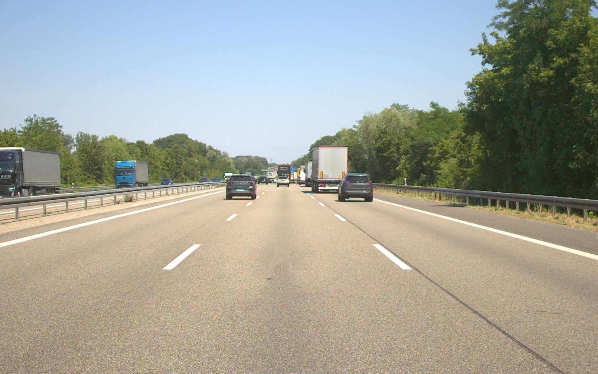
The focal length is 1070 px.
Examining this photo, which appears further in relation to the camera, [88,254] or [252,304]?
[88,254]

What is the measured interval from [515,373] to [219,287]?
668cm

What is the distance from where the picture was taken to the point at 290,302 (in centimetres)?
1256

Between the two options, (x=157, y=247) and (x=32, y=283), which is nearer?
(x=32, y=283)

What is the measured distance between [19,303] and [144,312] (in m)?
1.68

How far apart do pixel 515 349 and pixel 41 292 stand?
6.67 metres

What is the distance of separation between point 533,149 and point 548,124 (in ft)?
9.26

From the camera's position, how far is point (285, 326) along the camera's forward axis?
10.7 metres

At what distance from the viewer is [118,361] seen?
851 cm

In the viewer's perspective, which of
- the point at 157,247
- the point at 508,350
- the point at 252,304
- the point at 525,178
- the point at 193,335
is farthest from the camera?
the point at 525,178

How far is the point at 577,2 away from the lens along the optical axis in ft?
157

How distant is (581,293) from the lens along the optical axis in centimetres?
1381

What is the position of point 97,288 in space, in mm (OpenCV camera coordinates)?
(-2599, 1362, 13936)

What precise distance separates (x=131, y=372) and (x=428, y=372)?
228 cm

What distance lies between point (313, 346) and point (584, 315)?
3.61 metres

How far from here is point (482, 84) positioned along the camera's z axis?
6240 cm

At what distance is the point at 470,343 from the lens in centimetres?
959

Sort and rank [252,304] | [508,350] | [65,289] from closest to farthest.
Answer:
[508,350], [252,304], [65,289]

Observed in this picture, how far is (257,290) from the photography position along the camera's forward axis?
1396cm

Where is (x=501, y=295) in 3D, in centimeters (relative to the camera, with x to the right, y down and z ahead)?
(259, 141, 1352)

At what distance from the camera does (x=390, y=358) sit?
29.1 feet

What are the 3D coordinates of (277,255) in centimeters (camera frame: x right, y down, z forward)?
(-37, 132, 1960)

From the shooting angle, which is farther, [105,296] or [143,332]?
[105,296]
